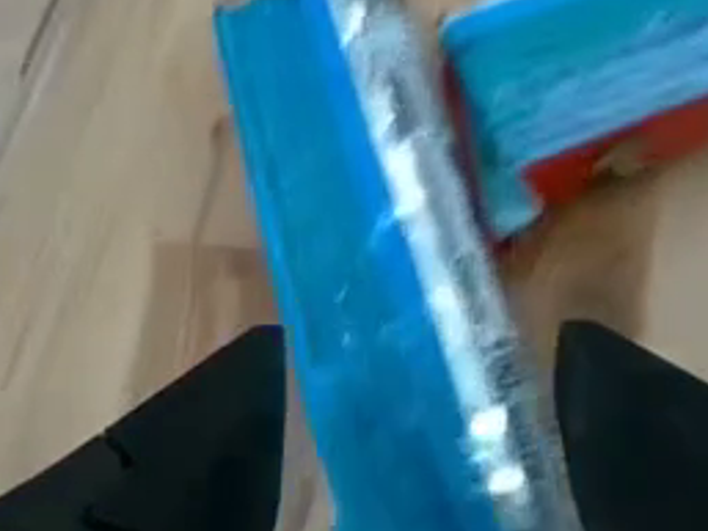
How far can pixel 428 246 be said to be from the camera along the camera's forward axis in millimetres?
121

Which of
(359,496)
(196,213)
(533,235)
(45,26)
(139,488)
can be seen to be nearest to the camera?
(139,488)

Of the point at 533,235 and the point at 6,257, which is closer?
the point at 533,235

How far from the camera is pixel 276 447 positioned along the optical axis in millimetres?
97

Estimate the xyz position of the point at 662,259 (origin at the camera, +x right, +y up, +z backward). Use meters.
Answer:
(0.045, 0.001, -0.132)

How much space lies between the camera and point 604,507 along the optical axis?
9.2 centimetres

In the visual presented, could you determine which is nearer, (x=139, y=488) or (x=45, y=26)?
(x=139, y=488)

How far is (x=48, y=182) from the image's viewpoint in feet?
0.567

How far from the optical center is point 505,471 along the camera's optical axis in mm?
110

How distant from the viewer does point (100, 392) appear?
15.0 centimetres

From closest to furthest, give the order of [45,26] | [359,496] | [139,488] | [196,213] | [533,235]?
[139,488] < [359,496] < [533,235] < [196,213] < [45,26]

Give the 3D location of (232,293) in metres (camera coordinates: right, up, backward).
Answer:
(-0.020, -0.004, -0.151)

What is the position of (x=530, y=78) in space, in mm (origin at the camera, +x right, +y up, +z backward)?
(26, 28, -130)

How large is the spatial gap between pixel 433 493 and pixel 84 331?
74 mm

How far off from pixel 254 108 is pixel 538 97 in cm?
4.4

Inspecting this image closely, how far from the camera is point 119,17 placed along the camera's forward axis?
187mm

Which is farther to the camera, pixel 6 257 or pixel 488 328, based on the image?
pixel 6 257

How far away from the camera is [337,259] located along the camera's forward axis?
0.411 feet

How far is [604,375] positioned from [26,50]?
0.150 m

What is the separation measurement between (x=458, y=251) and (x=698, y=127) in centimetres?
4.0

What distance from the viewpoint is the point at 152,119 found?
0.172 meters

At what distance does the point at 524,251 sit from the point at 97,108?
9.2 cm
